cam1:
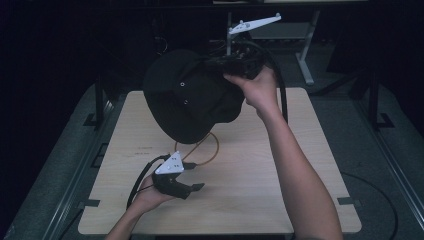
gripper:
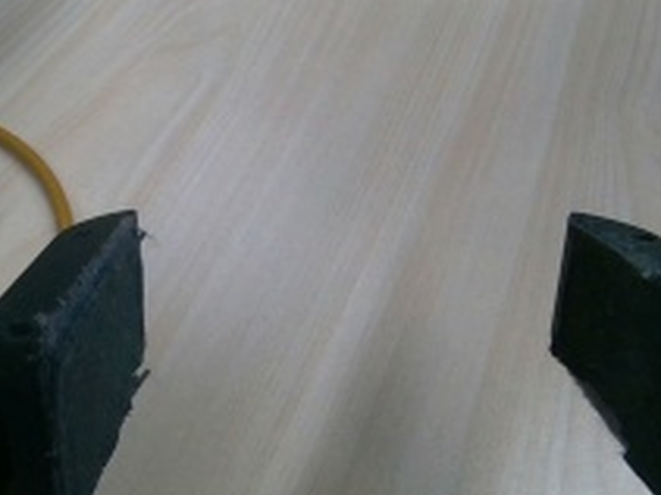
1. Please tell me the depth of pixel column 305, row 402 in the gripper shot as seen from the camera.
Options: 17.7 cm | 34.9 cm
17.7 cm
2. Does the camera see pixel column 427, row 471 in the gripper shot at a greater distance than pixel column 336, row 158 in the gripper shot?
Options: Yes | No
No
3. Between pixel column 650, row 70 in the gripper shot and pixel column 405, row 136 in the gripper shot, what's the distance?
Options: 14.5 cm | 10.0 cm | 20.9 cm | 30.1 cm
10.0 cm
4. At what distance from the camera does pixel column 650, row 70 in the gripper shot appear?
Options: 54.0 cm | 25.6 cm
25.6 cm
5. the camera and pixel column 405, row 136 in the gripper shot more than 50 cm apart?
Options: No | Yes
No
